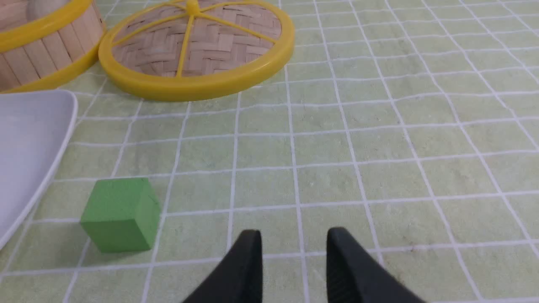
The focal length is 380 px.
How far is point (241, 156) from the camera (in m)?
0.317
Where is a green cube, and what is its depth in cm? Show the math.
Position in the image: (122, 211)
Edges: (81, 217), (159, 213)
Size in pixels = √((159 − 81)² + (217 − 213)²) = 78 px
Real size ≈ 5.0 cm
Depth = focal length × real size / size in pixels = 380 × 5.0 / 78 = 24.4 cm
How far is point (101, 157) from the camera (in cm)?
32.5
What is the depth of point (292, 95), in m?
0.376
